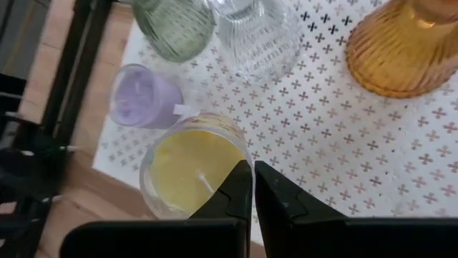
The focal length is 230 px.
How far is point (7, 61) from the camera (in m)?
1.383
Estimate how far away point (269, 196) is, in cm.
7.5
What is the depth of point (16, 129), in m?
0.288
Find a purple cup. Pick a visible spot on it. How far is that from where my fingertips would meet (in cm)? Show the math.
Where the fingertips would meet: at (256, 169), depth ~ 10.9 cm
Purple cup: at (145, 95), depth ~ 19.2 cm
Ahead = object depth - fingertip depth = 19.2 - 10.9 = 8.3 cm
Right of the fingertips ~ -8.4 cm
Down from the fingertips ~ -4.7 cm
Distance = sqrt(ahead**2 + right**2 + down**2) = sqrt(8.3**2 + (-8.4)**2 + (-4.7)**2) = 12.7 cm
